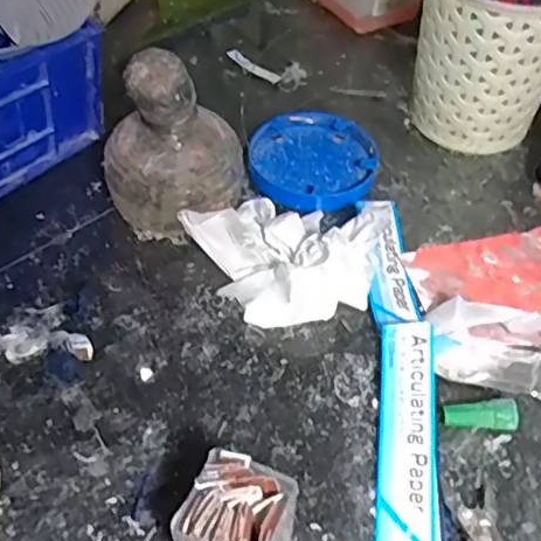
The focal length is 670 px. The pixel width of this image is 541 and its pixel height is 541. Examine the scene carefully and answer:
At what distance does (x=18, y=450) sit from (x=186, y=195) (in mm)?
148

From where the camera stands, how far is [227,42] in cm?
50.4

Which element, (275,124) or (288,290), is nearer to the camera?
(288,290)

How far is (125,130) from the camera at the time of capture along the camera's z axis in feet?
1.22

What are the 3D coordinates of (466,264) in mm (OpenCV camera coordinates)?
(111, -3, 373)

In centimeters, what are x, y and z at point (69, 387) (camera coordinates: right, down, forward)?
(-9.4, 5.4, 31.9)

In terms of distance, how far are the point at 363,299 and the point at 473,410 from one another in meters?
0.08

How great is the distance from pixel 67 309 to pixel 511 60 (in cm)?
28.1

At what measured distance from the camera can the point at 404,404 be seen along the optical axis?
1.015 feet

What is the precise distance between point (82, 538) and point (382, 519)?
0.401ft

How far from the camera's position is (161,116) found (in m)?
0.33

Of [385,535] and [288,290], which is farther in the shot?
[288,290]

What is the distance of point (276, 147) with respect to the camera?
433mm

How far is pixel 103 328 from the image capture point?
1.121 feet

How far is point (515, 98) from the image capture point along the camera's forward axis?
0.40 metres

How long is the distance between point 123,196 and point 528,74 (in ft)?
0.81

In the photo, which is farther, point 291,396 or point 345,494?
point 291,396

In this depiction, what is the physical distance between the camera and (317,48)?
506 millimetres

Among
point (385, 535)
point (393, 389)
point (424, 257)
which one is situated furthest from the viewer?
point (424, 257)

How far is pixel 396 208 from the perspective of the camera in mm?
403

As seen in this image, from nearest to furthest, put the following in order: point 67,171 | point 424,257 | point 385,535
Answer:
point 385,535, point 424,257, point 67,171

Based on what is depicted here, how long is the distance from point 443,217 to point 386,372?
0.12 metres

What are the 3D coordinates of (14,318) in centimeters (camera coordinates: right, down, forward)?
(-12.9, 2.4, 34.4)
